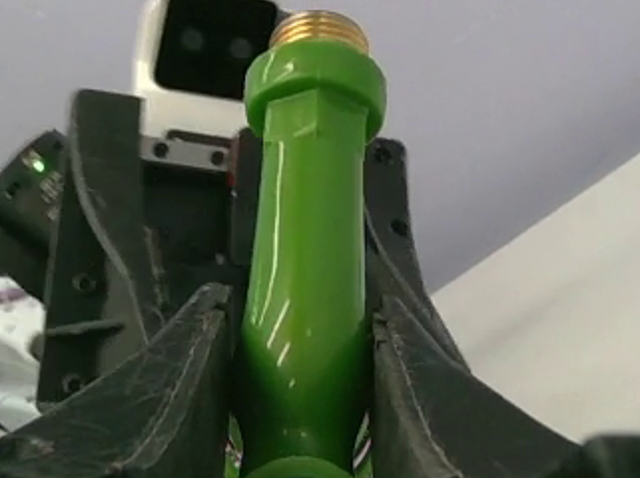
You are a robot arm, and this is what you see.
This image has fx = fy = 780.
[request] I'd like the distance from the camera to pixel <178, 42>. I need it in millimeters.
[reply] It's roughly 264 mm from the lens.
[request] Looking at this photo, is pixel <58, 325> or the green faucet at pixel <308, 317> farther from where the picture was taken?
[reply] It would be pixel <58, 325>.
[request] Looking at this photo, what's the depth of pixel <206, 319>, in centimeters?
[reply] I'd estimate 12.6 cm.
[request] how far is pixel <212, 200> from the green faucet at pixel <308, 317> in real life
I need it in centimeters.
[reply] Looks like 13.7 cm.
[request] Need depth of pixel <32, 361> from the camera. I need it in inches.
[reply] It's 16.8 in away.
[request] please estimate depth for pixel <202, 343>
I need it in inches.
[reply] 4.4 in.
